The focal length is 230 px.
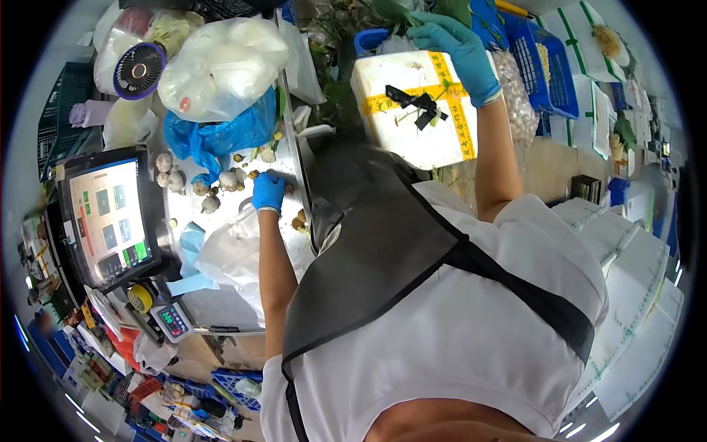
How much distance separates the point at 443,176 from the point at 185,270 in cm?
158.0

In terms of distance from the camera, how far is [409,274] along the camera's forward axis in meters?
0.184

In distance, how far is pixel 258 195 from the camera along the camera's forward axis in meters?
0.528

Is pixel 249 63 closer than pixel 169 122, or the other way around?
pixel 249 63

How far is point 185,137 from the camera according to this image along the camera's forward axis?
0.464 m

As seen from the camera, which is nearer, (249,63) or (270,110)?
(249,63)

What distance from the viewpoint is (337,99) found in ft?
3.623

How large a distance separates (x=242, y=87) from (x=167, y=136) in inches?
12.24

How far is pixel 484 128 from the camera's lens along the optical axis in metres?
0.280

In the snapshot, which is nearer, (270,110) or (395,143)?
(270,110)

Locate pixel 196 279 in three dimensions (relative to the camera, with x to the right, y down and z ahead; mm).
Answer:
(-531, 212, 641)

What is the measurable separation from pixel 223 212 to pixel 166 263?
1.122 feet

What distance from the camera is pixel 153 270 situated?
1.874 ft

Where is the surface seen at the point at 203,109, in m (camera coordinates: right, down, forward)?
(-0.328, -0.248, 0.389)

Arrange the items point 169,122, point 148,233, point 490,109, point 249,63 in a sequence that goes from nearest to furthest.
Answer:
1. point 490,109
2. point 249,63
3. point 169,122
4. point 148,233

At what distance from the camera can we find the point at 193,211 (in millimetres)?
623

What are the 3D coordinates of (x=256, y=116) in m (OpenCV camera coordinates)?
(-0.210, -0.233, 0.446)

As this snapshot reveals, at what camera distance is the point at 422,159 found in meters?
0.759

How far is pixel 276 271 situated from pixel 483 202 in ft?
1.370

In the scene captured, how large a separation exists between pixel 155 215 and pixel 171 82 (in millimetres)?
464

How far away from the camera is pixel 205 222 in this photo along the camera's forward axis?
63.7 centimetres

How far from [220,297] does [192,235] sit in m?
0.278

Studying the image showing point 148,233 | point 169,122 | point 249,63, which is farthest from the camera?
point 148,233
